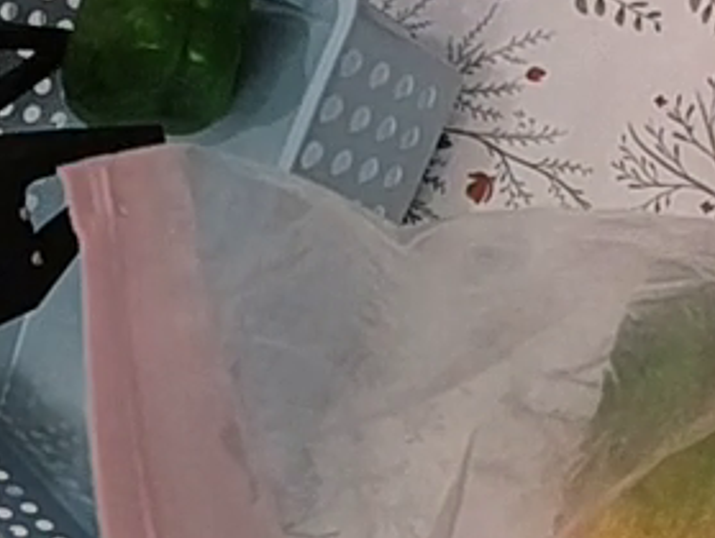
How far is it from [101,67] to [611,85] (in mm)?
195

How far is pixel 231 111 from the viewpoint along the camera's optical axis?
379mm

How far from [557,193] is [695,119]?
56 mm

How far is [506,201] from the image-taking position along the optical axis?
1.035ft

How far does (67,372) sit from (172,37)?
0.19 metres

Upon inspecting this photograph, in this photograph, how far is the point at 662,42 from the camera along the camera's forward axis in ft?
0.95

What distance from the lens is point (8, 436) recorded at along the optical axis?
0.44m

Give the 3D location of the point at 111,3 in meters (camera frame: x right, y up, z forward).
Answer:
(-0.097, 0.109, 0.334)

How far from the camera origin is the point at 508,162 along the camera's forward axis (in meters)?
0.32

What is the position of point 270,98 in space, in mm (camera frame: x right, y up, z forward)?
(-36, 73, 369)

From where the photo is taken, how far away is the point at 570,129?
30.5cm

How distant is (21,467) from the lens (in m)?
0.42

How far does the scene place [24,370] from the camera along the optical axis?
44.4cm

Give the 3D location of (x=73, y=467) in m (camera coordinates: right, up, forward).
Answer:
(-0.145, -0.100, 0.422)

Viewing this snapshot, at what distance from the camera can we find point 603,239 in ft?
0.94
